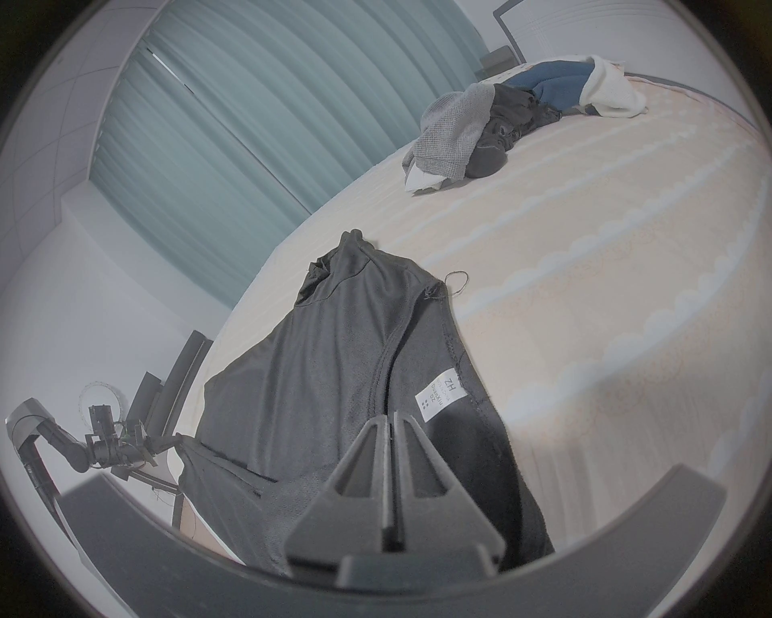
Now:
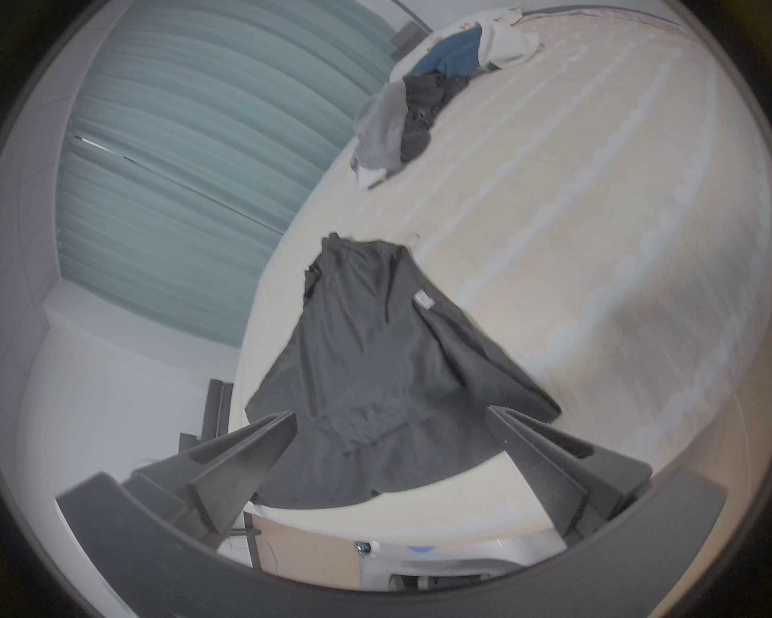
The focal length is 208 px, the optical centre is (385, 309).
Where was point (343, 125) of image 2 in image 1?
[407, 128]
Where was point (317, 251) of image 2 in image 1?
[334, 245]
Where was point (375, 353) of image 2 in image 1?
[354, 423]
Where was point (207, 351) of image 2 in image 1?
[201, 301]
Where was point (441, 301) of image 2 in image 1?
[479, 398]
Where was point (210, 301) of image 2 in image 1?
[220, 255]
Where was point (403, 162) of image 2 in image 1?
[467, 177]
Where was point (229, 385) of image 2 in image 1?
[209, 343]
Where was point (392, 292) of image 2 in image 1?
[407, 344]
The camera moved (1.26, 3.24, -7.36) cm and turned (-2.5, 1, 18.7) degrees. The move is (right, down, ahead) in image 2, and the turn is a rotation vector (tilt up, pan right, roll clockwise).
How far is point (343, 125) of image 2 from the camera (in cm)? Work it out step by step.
In image 1: (407, 128)
Lens distortion: too large to triangulate
Depth by eye ≈ 111.0 cm
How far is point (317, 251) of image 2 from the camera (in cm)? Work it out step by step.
In image 1: (334, 245)
Lens distortion: small
With the camera's turn undone = (334, 245) rotated by (2.5, -1, -18.7) degrees = (310, 256)
Disparity in x = 310 − 317 = -7 px, too small to triangulate
Depth by eye ≈ 50.4 cm
